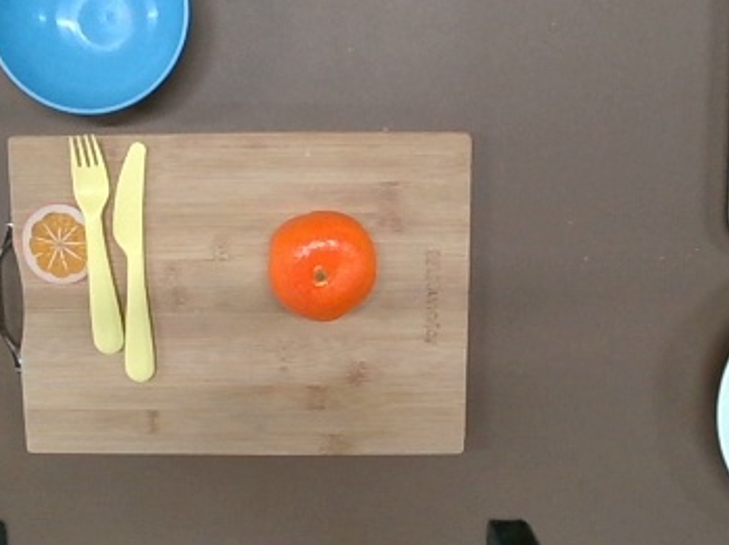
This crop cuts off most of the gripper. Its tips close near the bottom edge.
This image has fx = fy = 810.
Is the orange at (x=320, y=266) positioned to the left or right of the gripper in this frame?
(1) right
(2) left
(1) right
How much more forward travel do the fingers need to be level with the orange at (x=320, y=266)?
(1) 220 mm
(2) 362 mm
(2) 362 mm
